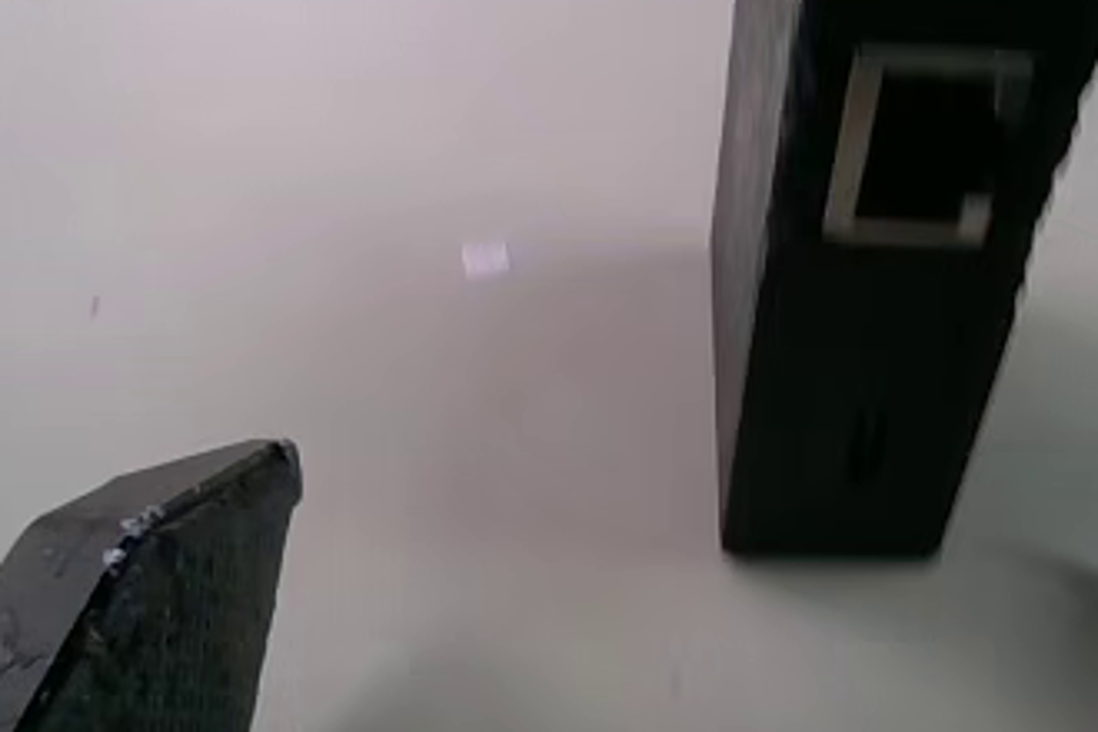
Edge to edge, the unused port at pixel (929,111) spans 1 cm.
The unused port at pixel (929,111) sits 8 cm from the camera.
